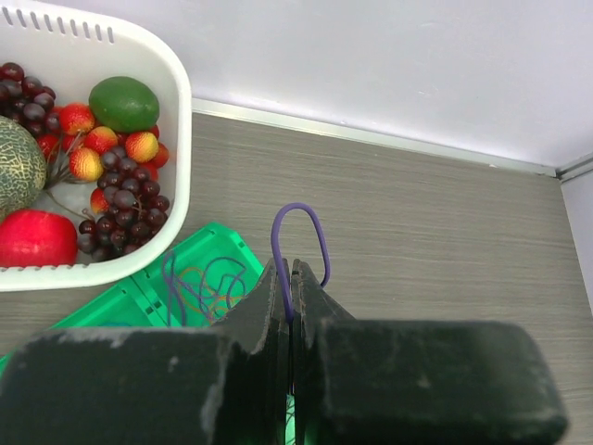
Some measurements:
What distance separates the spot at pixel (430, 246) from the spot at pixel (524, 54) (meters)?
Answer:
Roughly 0.306 meters.
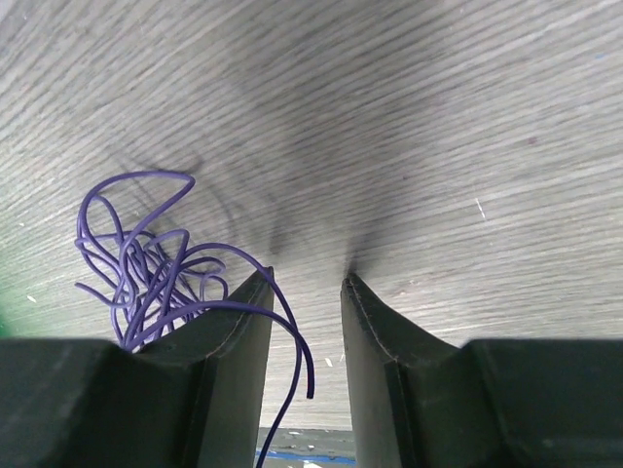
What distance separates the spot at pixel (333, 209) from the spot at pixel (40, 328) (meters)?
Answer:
Roughly 0.251 meters.
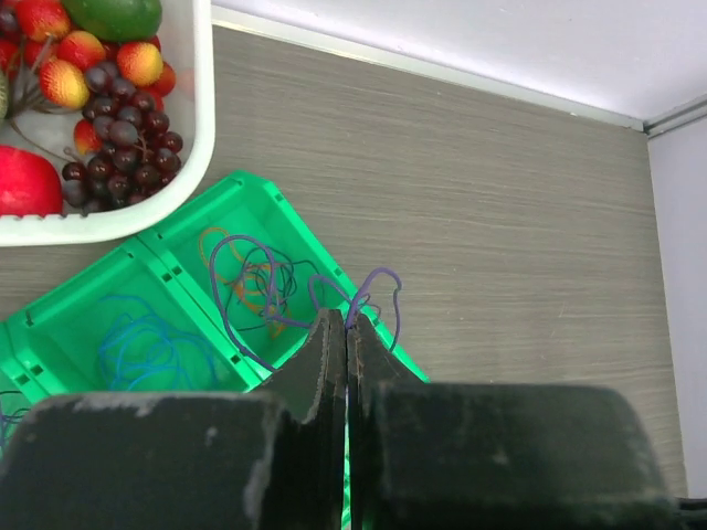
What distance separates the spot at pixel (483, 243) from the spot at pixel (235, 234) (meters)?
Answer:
Roughly 0.327 meters.
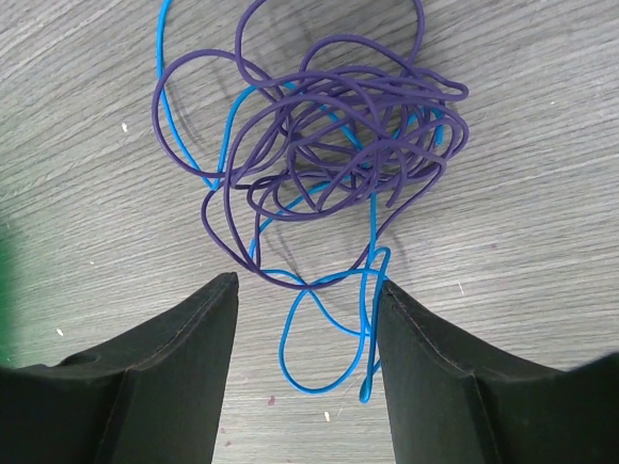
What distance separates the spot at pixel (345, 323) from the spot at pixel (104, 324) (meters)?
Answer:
Roughly 0.156 meters.
